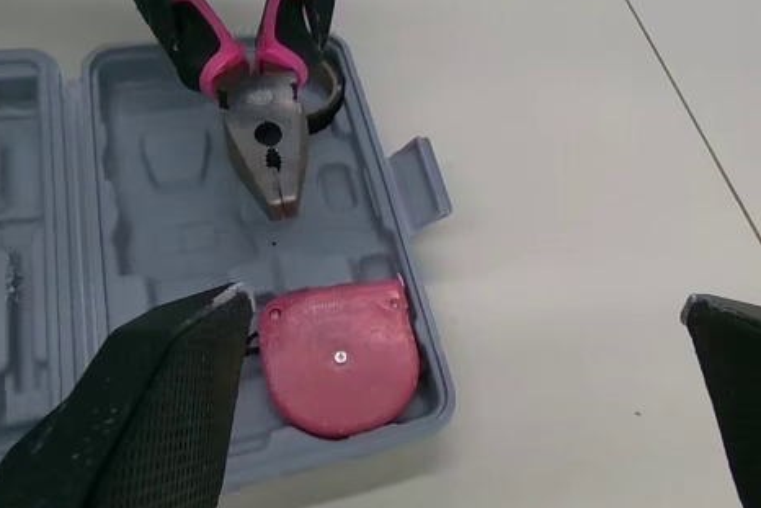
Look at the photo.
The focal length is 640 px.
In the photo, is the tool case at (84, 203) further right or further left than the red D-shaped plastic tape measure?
Left.
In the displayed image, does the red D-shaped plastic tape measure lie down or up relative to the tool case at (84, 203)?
Down.
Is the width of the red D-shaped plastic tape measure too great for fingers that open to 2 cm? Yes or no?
Yes.
